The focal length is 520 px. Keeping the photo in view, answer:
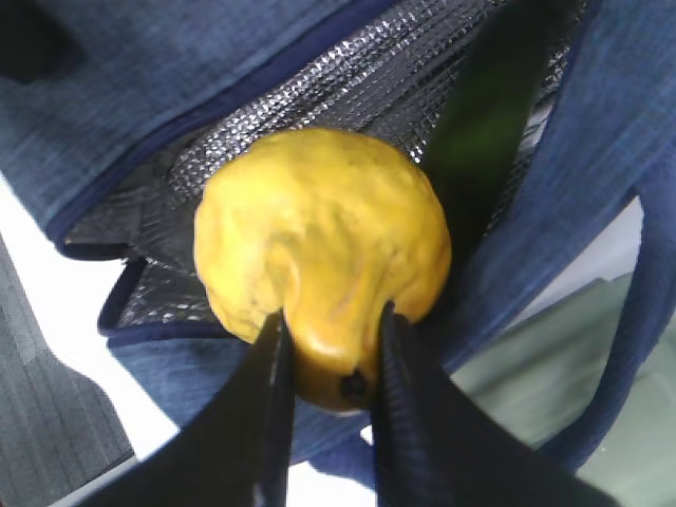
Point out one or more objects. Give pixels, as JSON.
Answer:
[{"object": "dark green cucumber", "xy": [481, 137]}]

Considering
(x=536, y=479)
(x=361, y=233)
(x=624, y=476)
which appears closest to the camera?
(x=536, y=479)

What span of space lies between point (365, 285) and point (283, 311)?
0.019 metres

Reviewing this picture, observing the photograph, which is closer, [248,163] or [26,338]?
[248,163]

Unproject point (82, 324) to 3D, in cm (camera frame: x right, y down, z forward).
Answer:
(-17.5, 6.1, 35.4)

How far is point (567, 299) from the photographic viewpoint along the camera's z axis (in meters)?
0.260

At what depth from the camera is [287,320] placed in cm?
10.8

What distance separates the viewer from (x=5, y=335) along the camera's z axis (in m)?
1.274

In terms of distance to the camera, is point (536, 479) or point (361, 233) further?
point (361, 233)

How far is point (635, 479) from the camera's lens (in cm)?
24.5

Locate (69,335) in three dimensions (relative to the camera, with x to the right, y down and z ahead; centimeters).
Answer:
(-18.3, 6.8, 35.3)

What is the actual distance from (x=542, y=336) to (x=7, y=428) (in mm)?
1364

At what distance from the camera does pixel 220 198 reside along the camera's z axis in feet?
0.411

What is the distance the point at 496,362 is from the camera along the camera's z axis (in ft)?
0.846

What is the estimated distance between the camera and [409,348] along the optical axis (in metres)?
0.097

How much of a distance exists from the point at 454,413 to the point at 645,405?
0.224 meters

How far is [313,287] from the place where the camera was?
0.106m
